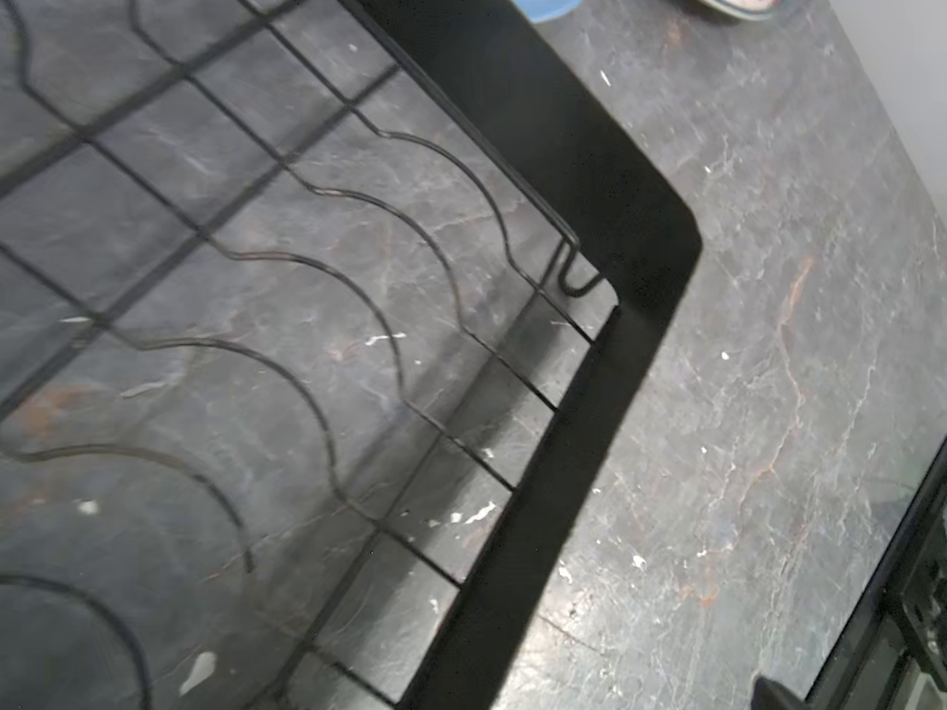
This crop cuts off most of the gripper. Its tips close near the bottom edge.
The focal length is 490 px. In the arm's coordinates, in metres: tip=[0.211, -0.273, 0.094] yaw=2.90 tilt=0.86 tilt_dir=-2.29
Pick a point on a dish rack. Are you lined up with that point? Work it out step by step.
Dish rack: pixel (268, 257)
Going straight down, the gripper lands at: (413, 639)
Gap right in the picture ≈ -0.059 m
Gap up in the picture ≈ 0.120 m
Picture right, in the arm's axes = (cos(yaw), sin(yaw)) = (cos(2.90), sin(2.90)) = (-0.971, 0.239)
Picture up, in the arm's axes = (-sin(yaw), cos(yaw)) = (-0.239, -0.971)
Move = gap right × picture right + gap up × picture up = -0.059 × (-0.971, 0.239) + 0.120 × (-0.239, -0.971) = (0.029, -0.131) m
Goal = tip + move = (0.211, -0.273) + (0.029, -0.131) = (0.240, -0.404) m
Length of the move = √(0.029² + (-0.131)²) = 0.134 m
Lined up (within 0.02 m)? 0.134 ≥ 0.02, so no
